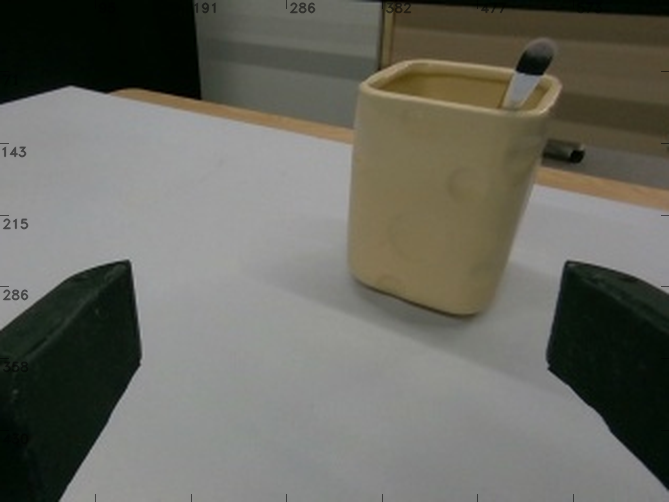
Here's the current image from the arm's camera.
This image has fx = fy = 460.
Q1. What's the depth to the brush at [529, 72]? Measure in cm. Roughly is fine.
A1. 16 cm

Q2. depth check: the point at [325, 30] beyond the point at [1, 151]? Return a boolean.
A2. true

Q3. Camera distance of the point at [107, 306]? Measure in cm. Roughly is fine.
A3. 7 cm

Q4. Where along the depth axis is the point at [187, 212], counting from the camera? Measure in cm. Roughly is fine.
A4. 32 cm

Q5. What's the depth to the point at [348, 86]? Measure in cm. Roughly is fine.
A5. 152 cm

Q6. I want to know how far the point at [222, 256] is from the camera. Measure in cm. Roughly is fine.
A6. 28 cm

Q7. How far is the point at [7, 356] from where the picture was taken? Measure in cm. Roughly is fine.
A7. 6 cm

